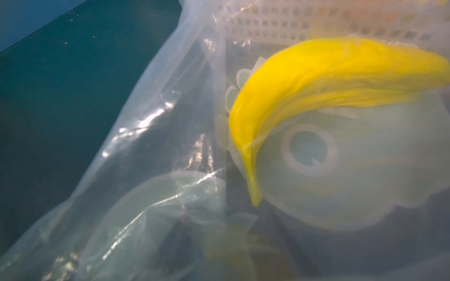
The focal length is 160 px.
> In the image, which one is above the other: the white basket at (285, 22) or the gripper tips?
The white basket at (285, 22).
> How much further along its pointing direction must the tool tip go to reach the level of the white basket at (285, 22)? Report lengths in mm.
107 mm.
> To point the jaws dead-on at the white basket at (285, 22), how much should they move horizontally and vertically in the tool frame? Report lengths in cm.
5.3 cm to the right, 10.8 cm up.
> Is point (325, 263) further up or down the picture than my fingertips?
Down.
